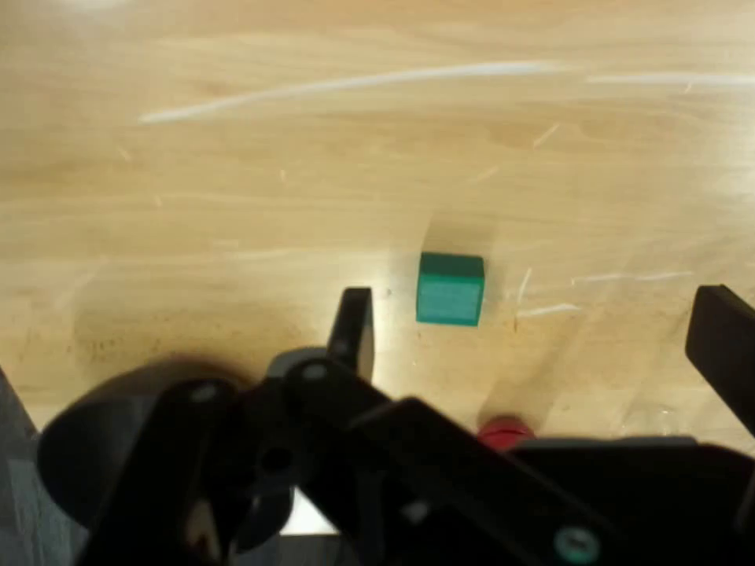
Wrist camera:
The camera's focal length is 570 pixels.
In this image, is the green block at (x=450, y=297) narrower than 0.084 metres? yes
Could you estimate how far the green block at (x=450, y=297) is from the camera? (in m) 0.340 metres
